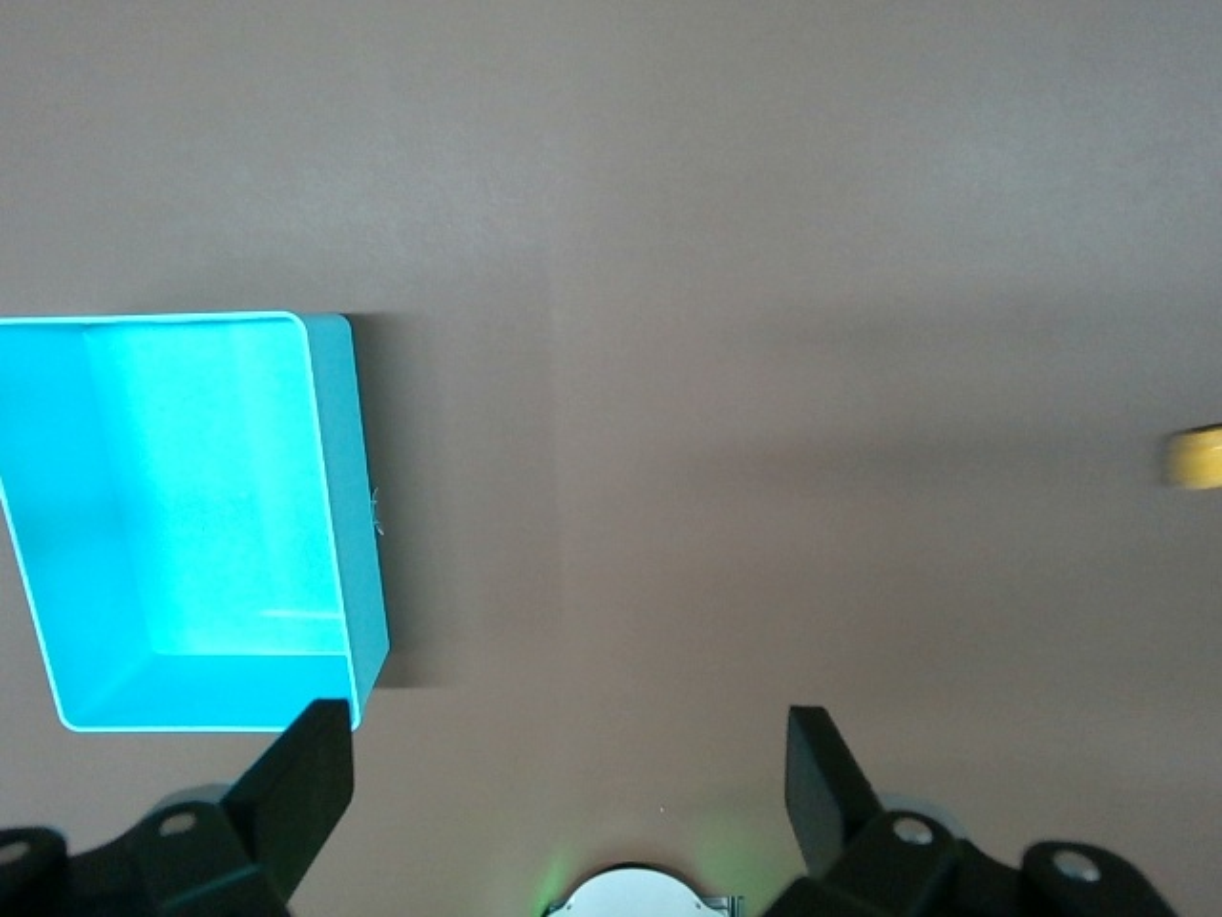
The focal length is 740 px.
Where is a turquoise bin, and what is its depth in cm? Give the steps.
Position in the image: (184, 478)
Opposite edges: (186, 316), (198, 730)
Size in pixels = sqrt((198 - 186)^2 + (730 - 316)^2) = 414 px
Physical size ≈ 33.2 cm
Depth = focal length * physical size / size in pixels = 740 * 33.2 / 414 = 59.3 cm
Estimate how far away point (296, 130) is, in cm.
54.7
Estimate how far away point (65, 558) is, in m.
0.596
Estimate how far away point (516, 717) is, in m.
0.678
